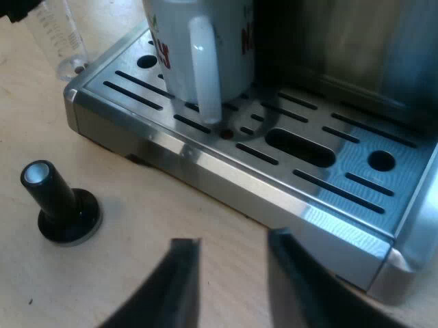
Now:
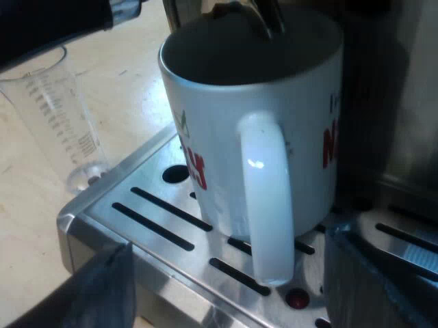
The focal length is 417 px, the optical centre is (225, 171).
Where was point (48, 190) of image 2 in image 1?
[42, 78]
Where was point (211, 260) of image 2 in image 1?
[174, 115]
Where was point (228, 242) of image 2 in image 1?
[185, 105]
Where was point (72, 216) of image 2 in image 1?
[75, 90]
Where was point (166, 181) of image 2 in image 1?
[140, 66]
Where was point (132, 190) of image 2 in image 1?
[116, 72]
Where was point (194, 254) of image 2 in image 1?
[163, 112]
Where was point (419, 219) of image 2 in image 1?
[304, 88]
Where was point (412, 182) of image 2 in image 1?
[303, 65]
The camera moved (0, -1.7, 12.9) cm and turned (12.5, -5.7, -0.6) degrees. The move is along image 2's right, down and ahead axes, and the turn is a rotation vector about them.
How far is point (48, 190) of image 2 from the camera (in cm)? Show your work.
Match in image 1: (42, 78)
Lens distortion: small
With the camera's turn undone = (42, 78) rotated by (-12.5, 5.7, 0.6) degrees = (94, 171)
Parallax in x = 94 - 48 = 46 px
Pixels from centre = 94 - 225 = -131 px
Depth = (focal length * move right - pixels from centre * move ahead) / parallax = (417 * 0 - (-131) * 12.9) / 46 = (0 - (-1689.9)) / 46 = 1689.9 / 46 = 36.7 cm
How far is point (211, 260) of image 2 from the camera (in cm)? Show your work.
Match in image 1: (174, 115)
Lens distortion: small
With the camera's turn undone = (174, 115) rotated by (-12.5, 5.7, 0.6) degrees = (216, 206)
Parallax in y = 206 - 260 = -54 px
Pixels from centre = 206 - 171 = 35 px
Depth = (focal length * move down - pixels from centre * move ahead) / parallax = (417 * (-1.7) - 35 * 12.9) / (-54) = (-708.9 - 451.5) / (-54) = -1160.4 / (-54) = 21.5 cm
